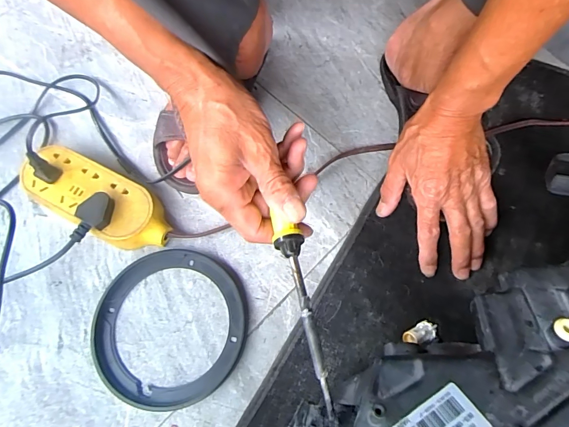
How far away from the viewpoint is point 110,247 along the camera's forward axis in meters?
0.43

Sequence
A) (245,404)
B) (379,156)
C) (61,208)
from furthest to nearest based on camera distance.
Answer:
1. (379,156)
2. (61,208)
3. (245,404)

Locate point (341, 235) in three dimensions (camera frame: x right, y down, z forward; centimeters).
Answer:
(6.6, 2.5, 43.0)

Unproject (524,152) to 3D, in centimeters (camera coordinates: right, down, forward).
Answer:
(29.0, -7.4, 45.1)

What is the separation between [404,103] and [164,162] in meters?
0.29

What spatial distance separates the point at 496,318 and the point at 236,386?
0.25 m

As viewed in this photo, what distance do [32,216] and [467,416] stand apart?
1.556ft

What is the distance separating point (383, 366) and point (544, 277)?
0.13 meters

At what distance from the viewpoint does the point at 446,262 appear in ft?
1.32

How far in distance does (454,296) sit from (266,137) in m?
0.27

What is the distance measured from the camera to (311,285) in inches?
16.23

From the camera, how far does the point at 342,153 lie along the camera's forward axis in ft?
1.51

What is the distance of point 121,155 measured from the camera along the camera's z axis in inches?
18.23

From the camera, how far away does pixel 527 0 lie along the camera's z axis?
268 mm

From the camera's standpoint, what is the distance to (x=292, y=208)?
0.28 m

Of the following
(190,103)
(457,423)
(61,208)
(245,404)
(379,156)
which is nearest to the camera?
(457,423)

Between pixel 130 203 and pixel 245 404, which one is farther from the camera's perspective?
pixel 130 203

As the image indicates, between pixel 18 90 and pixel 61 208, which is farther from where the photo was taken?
pixel 18 90

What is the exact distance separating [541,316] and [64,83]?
585 mm

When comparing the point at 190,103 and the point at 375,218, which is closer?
the point at 190,103

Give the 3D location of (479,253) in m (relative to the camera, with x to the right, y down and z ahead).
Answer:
(0.204, 0.042, 0.391)

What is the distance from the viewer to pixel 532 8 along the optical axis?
26.9 centimetres

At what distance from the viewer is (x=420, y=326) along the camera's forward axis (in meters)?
0.28
